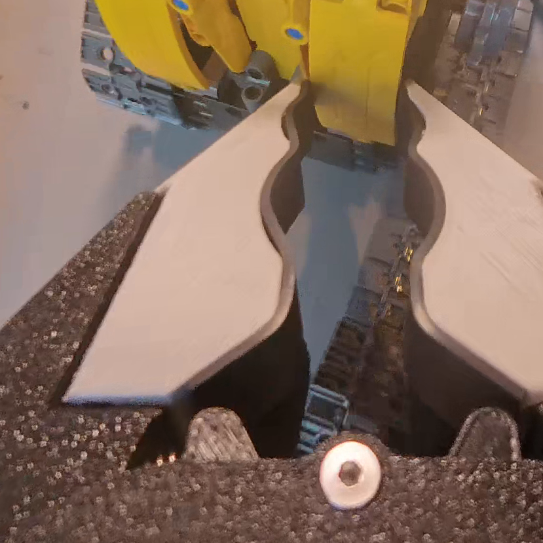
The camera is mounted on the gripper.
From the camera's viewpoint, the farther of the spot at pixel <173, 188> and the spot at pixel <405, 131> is the spot at pixel <405, 131>.
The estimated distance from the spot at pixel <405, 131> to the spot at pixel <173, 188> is 0.061m.
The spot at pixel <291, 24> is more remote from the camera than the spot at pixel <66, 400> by 0.045m.
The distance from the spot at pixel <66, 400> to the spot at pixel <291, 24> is 0.090m.
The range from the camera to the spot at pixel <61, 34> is 0.249m.
